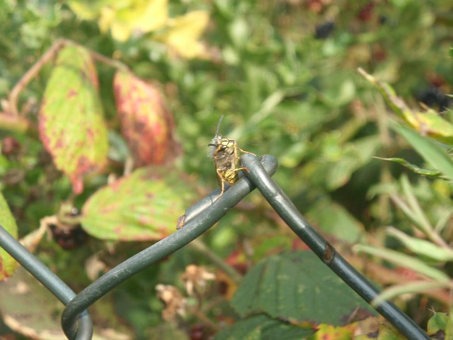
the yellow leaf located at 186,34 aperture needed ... 2 centimetres
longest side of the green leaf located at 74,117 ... 5 centimetres
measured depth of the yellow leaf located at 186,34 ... 44 centimetres
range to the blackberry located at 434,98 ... 47 centimetres
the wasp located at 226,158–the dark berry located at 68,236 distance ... 11 centimetres
